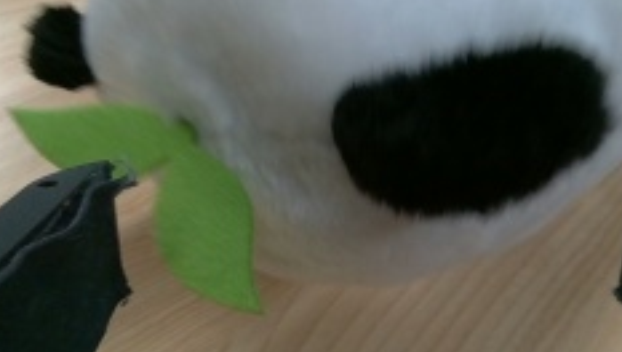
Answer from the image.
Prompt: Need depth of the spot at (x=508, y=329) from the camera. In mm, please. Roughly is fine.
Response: The camera is 209 mm from the spot at (x=508, y=329).

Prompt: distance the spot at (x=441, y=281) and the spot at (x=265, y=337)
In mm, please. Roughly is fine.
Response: Looks like 72 mm.

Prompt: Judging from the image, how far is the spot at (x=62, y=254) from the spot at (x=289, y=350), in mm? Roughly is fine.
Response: They're about 118 mm apart.

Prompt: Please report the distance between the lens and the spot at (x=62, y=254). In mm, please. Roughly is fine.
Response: It's roughly 79 mm from the lens.

